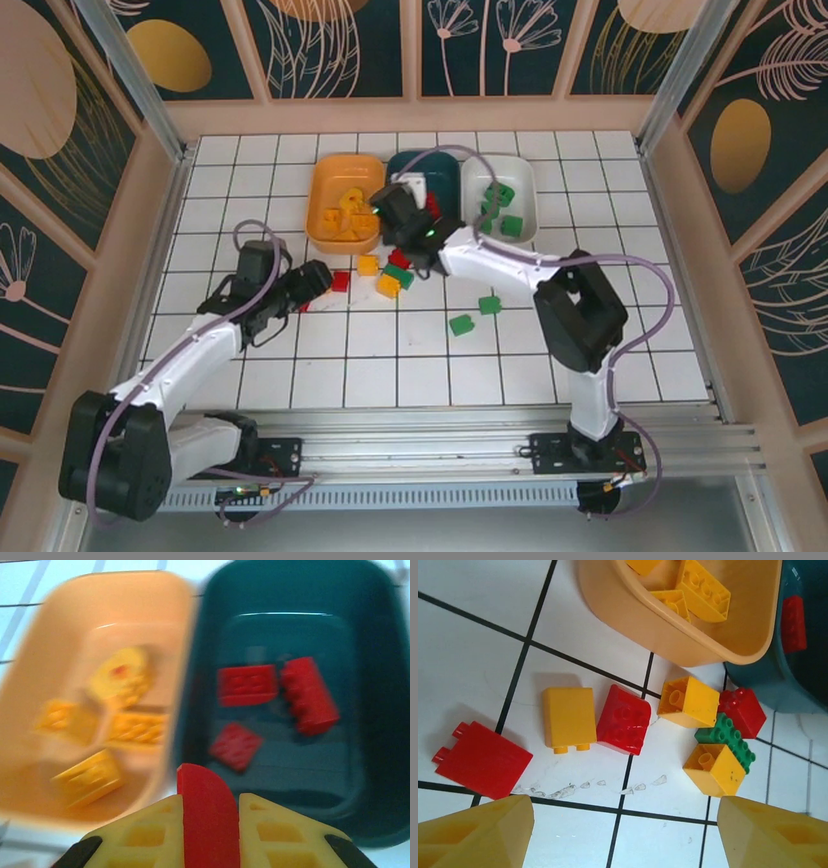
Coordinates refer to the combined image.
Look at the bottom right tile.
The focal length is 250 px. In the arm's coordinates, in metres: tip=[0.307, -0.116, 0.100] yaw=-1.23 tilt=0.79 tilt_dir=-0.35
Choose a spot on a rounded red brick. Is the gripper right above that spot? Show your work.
Rounded red brick: pixel (623, 719)
Where the gripper would land: (551, 780)
Offset right in the picture ≈ 0.045 m
Offset up in the picture ≈ 0.042 m
Picture right, in the arm's axes = (cos(yaw), sin(yaw)) = (cos(-1.23), sin(-1.23)) = (0.334, -0.942)
Picture up, in the arm's axes = (-sin(yaw), cos(yaw)) = (0.942, 0.334)
Move = offset right × picture right + offset up × picture up = 0.045 × (0.334, -0.942) + 0.042 × (0.942, 0.334) = (0.055, -0.028) m
Target = tip + move = (0.307, -0.116) + (0.055, -0.028) = (0.362, -0.144) m
Length of the move = √(0.055² + (-0.028)²) = 0.062 m
Lined up (within 0.02 m)? 0.062 ≥ 0.02, so no
